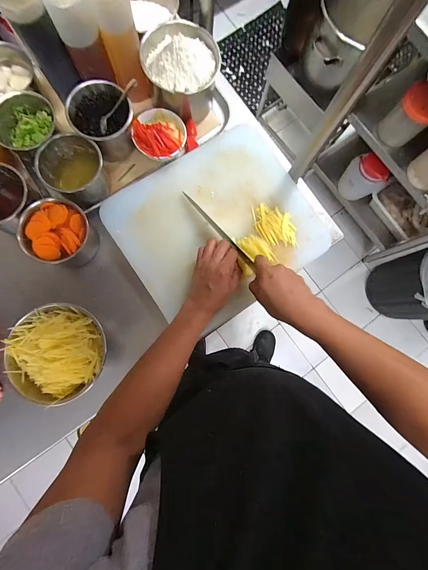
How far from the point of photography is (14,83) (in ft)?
1.781

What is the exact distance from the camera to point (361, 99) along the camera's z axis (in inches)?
46.69

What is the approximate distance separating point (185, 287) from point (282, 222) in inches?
9.73

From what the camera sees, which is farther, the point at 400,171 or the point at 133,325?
the point at 400,171

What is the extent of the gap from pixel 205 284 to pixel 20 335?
34.2 cm

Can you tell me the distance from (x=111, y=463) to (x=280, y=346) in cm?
120.7

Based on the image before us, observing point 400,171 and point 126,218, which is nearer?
point 126,218

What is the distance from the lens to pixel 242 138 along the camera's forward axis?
1.961 ft

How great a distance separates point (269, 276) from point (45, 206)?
42.7 centimetres

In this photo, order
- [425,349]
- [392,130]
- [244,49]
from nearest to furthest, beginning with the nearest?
1. [392,130]
2. [425,349]
3. [244,49]

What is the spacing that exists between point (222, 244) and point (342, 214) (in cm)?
128.5

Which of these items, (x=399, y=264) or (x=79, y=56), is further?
(x=399, y=264)

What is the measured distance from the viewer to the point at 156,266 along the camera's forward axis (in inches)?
21.36

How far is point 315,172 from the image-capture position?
147.3cm

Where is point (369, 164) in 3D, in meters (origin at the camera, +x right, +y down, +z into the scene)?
(0.670, -0.520, 1.143)

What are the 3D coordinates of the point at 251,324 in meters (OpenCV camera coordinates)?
(0.201, 0.215, 1.429)

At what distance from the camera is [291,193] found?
58.0cm

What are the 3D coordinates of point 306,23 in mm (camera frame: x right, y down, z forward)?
(350, -993, 1004)

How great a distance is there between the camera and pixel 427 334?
1.508m

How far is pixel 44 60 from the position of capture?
493 mm

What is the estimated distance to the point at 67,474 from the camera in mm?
278

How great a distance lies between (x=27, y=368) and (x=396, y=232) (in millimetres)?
1542

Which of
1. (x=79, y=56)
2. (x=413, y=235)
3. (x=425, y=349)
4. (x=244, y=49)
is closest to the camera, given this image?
(x=79, y=56)
